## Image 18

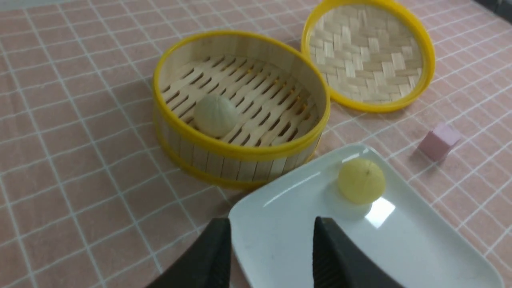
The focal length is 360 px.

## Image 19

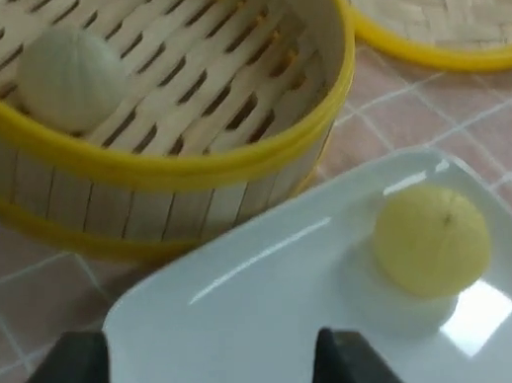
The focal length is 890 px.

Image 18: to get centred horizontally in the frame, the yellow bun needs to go left.
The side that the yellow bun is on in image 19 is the right.
